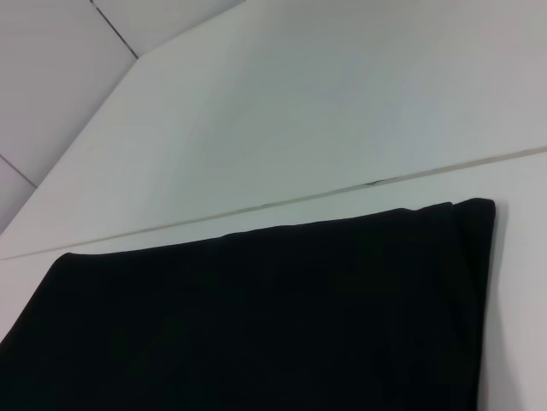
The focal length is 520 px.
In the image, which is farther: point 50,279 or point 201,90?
point 201,90

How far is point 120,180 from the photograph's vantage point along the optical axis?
2.449 feet

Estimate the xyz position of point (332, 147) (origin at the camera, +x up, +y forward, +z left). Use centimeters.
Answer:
(5.8, 50.2, -5.2)

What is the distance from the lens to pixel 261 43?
0.81m

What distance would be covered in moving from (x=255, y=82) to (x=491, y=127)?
391 millimetres

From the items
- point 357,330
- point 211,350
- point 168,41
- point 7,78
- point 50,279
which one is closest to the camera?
point 357,330

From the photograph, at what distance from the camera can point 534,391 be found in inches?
10.09

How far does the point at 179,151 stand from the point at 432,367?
1.629 ft

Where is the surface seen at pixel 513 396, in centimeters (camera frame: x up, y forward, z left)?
(-9.4, 26.0, -11.6)

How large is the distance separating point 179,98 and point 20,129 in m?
0.32

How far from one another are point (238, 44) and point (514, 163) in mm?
604

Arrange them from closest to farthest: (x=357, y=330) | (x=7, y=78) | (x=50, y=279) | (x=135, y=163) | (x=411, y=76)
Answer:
(x=357, y=330) < (x=411, y=76) < (x=50, y=279) < (x=135, y=163) < (x=7, y=78)

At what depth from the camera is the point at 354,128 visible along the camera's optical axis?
50.4 centimetres

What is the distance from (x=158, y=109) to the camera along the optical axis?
86.7cm

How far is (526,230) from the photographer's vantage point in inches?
12.63

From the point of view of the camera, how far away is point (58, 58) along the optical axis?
40.03 inches

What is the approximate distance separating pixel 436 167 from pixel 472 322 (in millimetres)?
146

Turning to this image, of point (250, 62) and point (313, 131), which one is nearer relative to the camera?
point (313, 131)

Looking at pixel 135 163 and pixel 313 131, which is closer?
pixel 313 131

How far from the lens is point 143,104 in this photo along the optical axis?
3.053 ft

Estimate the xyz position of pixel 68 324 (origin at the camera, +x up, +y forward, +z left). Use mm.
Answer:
(-122, 543, 218)

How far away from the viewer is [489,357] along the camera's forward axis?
0.919 feet

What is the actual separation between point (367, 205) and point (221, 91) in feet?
1.38
